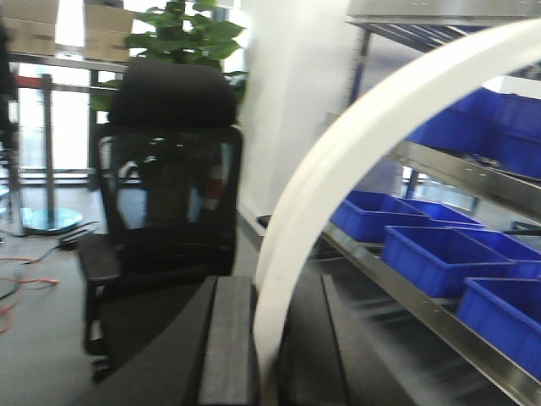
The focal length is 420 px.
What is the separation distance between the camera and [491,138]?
1.875 m

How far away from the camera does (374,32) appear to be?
2.035 m

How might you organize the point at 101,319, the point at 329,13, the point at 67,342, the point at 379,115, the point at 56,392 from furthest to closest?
the point at 329,13, the point at 67,342, the point at 56,392, the point at 101,319, the point at 379,115

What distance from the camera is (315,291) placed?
9.6cm

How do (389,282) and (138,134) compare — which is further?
(389,282)

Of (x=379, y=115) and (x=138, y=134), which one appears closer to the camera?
(x=379, y=115)

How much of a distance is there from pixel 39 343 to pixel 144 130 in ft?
3.037

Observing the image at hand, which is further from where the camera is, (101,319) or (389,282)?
(389,282)

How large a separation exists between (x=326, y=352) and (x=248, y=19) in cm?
269.9

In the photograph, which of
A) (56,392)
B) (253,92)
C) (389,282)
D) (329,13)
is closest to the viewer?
(56,392)

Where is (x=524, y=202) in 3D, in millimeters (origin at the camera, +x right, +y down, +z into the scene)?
(817, 57, 1306)

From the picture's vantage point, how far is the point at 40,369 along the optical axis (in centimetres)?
145.3

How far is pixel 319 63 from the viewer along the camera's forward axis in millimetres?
2157

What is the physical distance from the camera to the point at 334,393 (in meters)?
0.069

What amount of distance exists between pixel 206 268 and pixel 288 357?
1.440 metres

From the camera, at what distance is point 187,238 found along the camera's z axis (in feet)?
4.646

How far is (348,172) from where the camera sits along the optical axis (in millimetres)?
83

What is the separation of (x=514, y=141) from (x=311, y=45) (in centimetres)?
101.9

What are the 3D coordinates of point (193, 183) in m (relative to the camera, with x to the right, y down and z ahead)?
(-0.226, -0.001, 1.413)

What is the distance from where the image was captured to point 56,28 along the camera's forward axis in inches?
84.00

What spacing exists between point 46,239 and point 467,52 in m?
2.484

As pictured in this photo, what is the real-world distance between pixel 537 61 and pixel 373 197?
2.354 m

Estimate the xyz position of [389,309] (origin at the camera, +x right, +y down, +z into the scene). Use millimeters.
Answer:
(665, 644, 2170)
